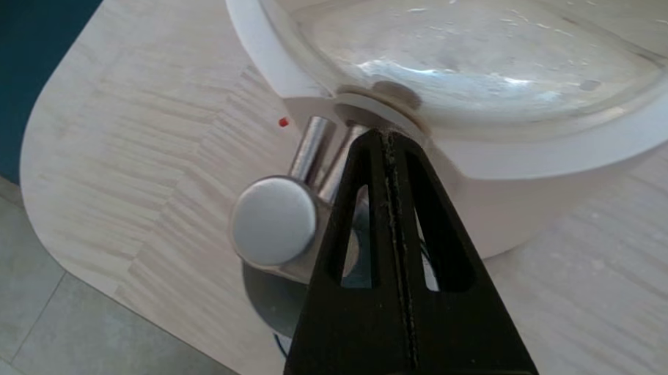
For this image, determine the depth of the surface at <343, 124>. Roughly is fine. Tell me briefly. Close to 14 centimetres.
What's the z-distance of the surface at <265, 137> from the camera? Roughly is fine. Tell me briefly. Approximately 42 centimetres.
How far away does the surface at <41, 183> sit from the point where this was shot? Roughly is fine. Tell me briefly. Depth: 44 centimetres.
The surface at <156, 48> is it farther from camera than the surface at <34, 274>? Yes or no? No.
